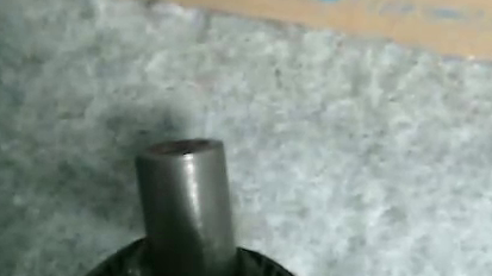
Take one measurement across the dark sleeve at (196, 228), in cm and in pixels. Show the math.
True size ≈ 1.8 cm
Endpoints: (146, 236), (232, 223)
Size in pixels = sqrt((232 - 146)^2 + (236 - 223)^2) = 87 px
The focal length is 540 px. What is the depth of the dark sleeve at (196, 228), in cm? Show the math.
Distance from the camera = focal length * true size / size in pixels = 540 * 1.8 / 87 = 11.2 cm
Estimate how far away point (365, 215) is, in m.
0.129
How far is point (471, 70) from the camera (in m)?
0.131
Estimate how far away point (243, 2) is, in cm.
12.0
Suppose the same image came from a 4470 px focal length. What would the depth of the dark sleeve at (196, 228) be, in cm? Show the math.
Distance from the camera = focal length * true size / size in pixels = 4470 * 1.8 / 87 = 92.5 cm
